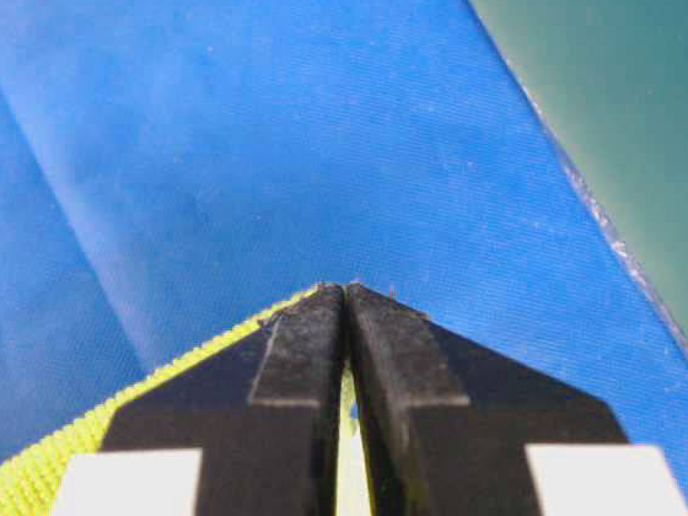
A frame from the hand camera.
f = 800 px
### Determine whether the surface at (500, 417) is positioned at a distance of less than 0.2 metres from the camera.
Yes

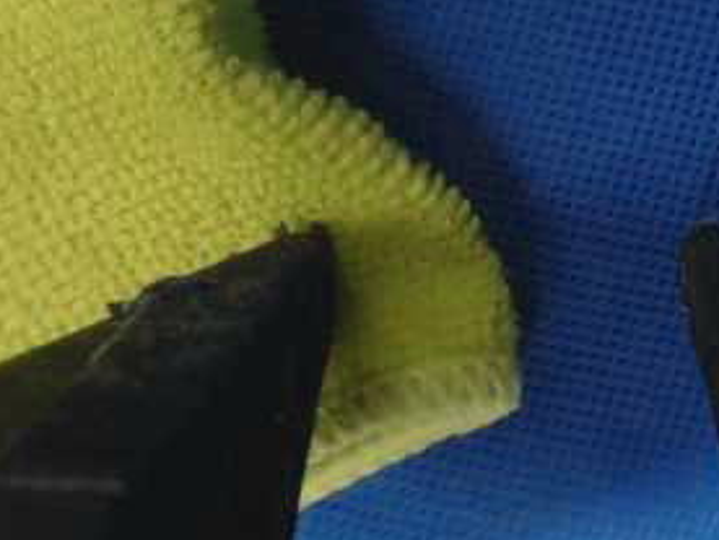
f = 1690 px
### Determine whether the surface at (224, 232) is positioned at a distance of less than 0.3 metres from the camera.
Yes

